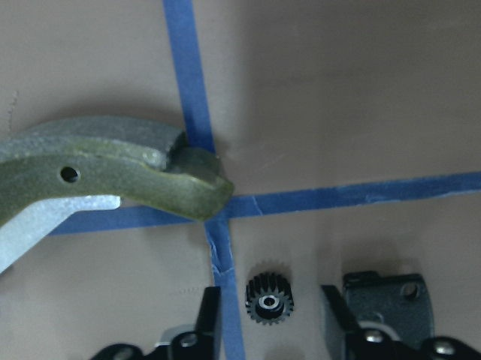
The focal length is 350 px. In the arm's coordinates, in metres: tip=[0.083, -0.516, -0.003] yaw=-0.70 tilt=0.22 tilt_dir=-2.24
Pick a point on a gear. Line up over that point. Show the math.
Gear: pixel (269, 301)
Going straight down, the gripper lands at: (269, 306)
Error right in the picture ~ 0.000 m
Error up in the picture ~ 0.001 m
Picture right, in the arm's axes = (cos(yaw), sin(yaw)) = (cos(-0.70), sin(-0.70)) = (0.765, -0.644)
Picture up, in the arm's axes = (-sin(yaw), cos(yaw)) = (0.644, 0.765)
Move = error right * picture right + error up * picture up = 0.000 * (0.765, -0.644) + 0.001 * (0.644, 0.765) = (0.001, 0.001) m
Goal = tip + move = (0.083, -0.516) + (0.001, 0.001) = (0.084, -0.515) m
Distance to move = sqrt(0.001**2 + 0.001**2) = 0.001 m
Lined up before the move (within 0.02 m)? 0.001 < 0.02, so yes
